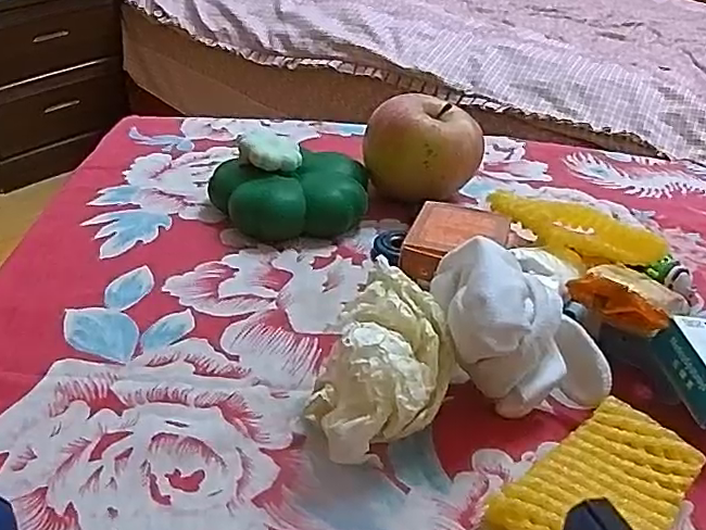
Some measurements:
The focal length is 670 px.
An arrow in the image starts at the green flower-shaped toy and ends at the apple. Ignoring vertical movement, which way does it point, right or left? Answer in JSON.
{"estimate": "right"}
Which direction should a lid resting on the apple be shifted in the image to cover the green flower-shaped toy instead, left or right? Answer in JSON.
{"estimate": "left"}
